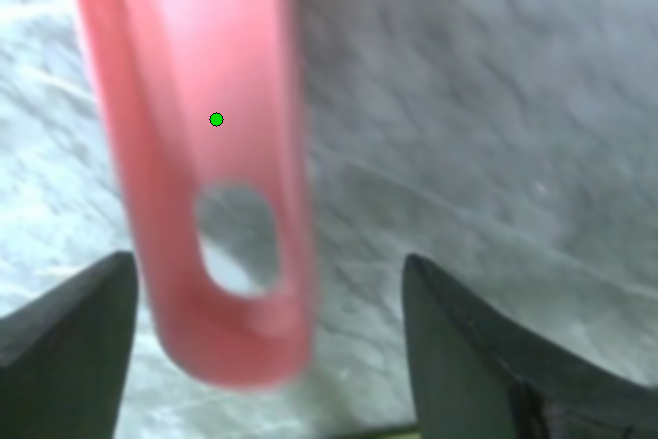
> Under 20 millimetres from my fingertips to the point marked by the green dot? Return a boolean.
false
